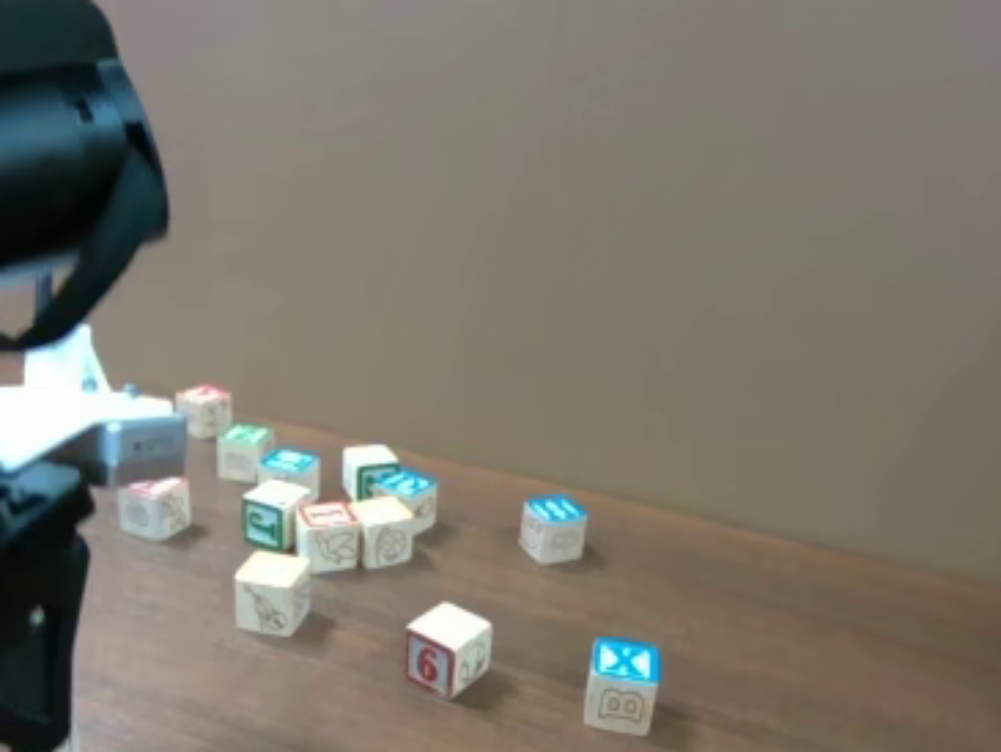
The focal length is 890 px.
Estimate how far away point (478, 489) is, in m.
0.63
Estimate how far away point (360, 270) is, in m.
0.65
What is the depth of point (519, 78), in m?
0.57
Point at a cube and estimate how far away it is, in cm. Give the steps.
Location: (448, 632)
Edge pixels: (448, 605), (448, 698)
Size in pixels = 698 - 605 = 93 px
Physical size ≈ 4.4 cm
Depth = focal length · physical size / size in pixels = 890 · 4.4 / 93 = 42.1 cm
